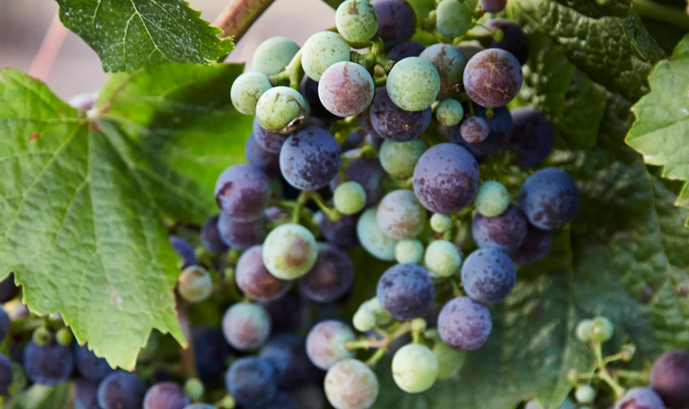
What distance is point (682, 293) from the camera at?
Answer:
26.9cm or so.
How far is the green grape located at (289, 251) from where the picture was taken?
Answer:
Approximately 24.7cm.
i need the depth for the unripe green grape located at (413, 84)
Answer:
It's about 21.3cm away.
